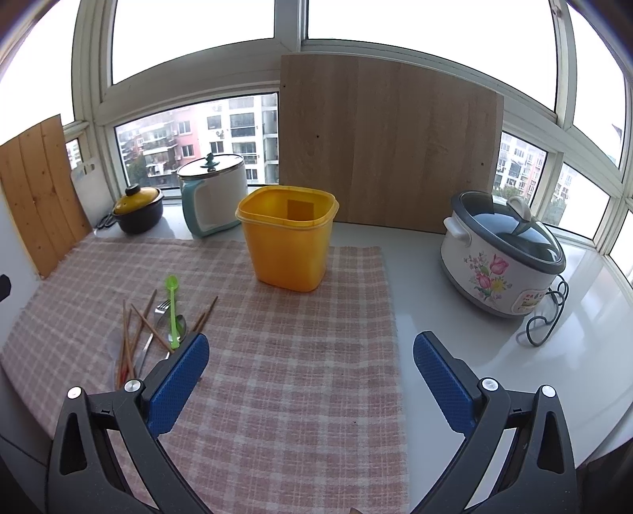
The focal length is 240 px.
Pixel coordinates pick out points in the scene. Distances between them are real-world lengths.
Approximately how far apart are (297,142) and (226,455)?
1.913 ft

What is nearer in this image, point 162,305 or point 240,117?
point 162,305

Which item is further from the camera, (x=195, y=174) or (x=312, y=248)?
(x=195, y=174)

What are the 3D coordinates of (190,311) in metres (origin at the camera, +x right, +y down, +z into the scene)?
(-0.204, 0.082, 0.366)

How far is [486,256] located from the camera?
0.314 m

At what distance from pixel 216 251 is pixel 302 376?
32.5 centimetres

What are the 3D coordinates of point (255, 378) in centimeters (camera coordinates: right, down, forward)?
(-7.4, 15.1, 28.6)

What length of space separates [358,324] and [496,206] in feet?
1.362

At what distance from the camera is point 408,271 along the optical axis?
1.490 feet

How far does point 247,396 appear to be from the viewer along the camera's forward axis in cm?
26.4

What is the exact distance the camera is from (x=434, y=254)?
0.502 meters

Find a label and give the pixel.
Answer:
(528, 303)

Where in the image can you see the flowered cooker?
(503, 257)

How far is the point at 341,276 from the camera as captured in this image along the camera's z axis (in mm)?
439

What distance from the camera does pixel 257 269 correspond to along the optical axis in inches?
16.00

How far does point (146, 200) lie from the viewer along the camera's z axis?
1.738ft

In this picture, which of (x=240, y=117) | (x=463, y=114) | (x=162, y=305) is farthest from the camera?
(x=240, y=117)

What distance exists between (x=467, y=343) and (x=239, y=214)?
0.409 meters

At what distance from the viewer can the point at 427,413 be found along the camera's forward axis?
0.242 m
